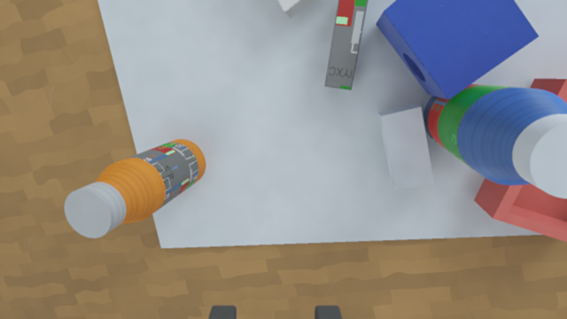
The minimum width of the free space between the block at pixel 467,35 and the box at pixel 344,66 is 1 cm.
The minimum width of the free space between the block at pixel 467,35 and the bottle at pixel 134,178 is 17 cm.
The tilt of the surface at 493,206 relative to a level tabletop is 89°.
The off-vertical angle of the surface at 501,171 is 23°.
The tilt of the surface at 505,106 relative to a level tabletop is 67°.
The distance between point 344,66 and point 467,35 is 7 cm.
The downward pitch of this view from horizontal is 72°.
